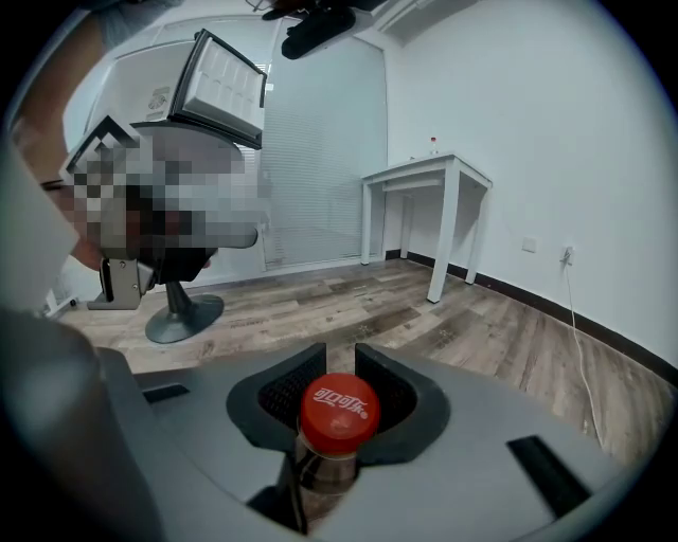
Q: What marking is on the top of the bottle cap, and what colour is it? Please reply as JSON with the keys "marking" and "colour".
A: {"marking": "Chinese characters", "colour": "white"}
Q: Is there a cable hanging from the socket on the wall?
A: Yes, a thin white cable hangs down from the wall socket.
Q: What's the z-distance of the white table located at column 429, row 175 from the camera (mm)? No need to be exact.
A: 714 mm
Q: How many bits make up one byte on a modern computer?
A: Eight bits
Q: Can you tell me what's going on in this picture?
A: A gripper holds a bottle with a red cap in a white-walled room with a wood-look floor, a white table and part of a person at the left.
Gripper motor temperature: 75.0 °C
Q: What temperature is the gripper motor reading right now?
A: The gripper motor is reading 75.0 °C.
